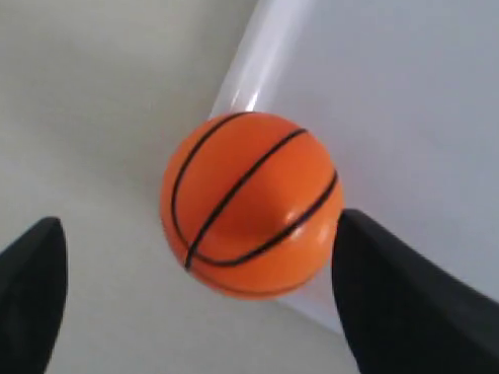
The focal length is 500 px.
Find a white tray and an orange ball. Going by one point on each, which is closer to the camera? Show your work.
White tray: at (443, 97), depth ~ 18.4 cm
Orange ball: at (251, 204), depth ~ 14.2 cm
Comparison: 14.2 < 18.4
Answer: orange ball
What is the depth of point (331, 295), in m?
0.185
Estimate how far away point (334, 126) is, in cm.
19.2
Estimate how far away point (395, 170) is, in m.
0.185
